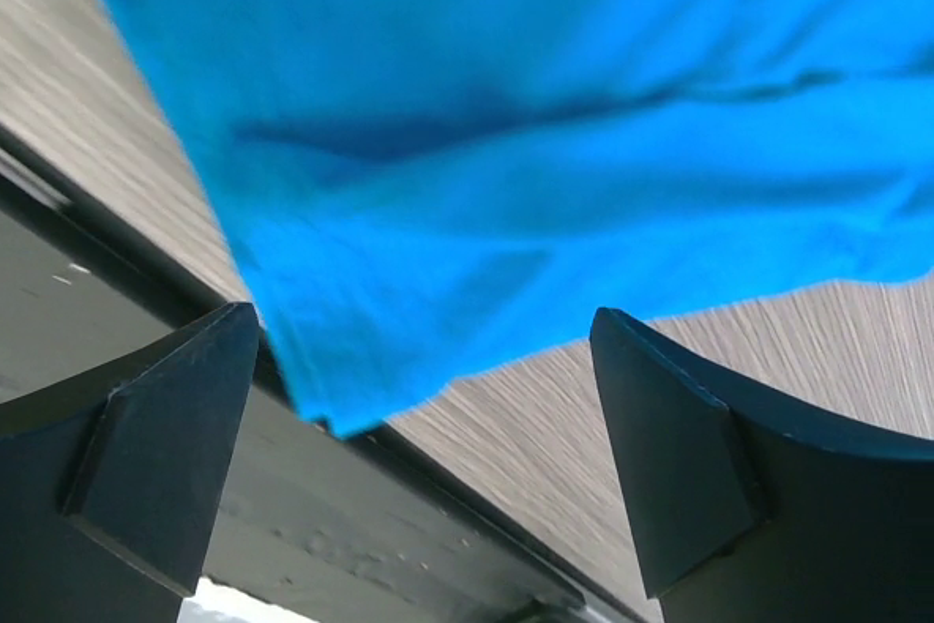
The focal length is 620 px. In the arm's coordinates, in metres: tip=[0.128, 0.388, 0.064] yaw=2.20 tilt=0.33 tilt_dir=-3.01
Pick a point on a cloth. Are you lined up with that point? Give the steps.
Cloth: pixel (480, 103)
Where the gripper would land: (402, 237)
Error right in the image ~ 0.023 m
Error up in the image ~ 0.037 m
Image right, in the arm's axes = (cos(yaw), sin(yaw)) = (cos(2.20), sin(2.20)) = (-0.589, 0.808)
Image up, in the arm's axes = (-sin(yaw), cos(yaw)) = (-0.808, -0.589)
Move = error right * image right + error up * image up = 0.023 * (-0.589, 0.808) + 0.037 * (-0.808, -0.589) = (-0.043, -0.003) m
Target = tip + move = (0.128, 0.388) + (-0.043, -0.003) = (0.085, 0.385) m
Length of the move = sqrt((-0.043)**2 + (-0.003)**2) = 0.043 m
Lined up (within 0.02 m)? 0.043 >= 0.02, so no
